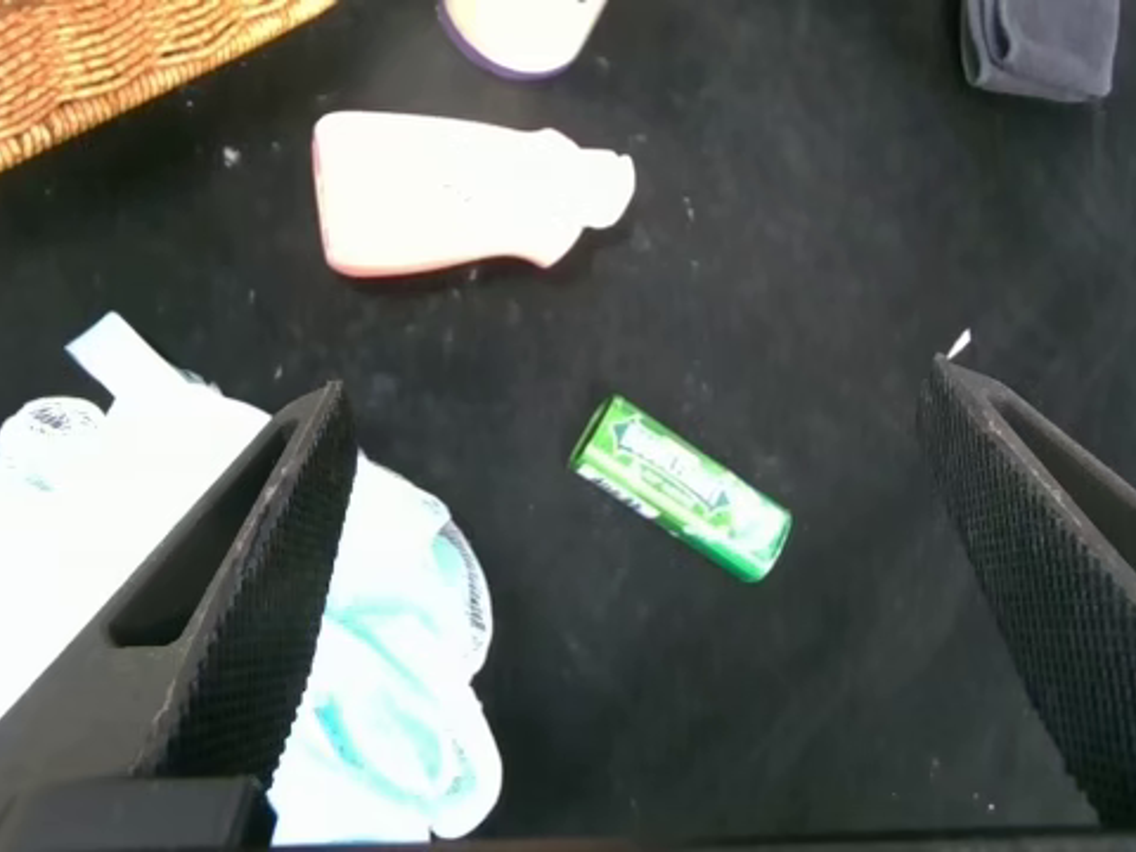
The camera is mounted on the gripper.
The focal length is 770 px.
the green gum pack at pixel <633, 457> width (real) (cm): 2.9
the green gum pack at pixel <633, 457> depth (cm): 26.5
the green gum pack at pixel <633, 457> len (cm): 8.2
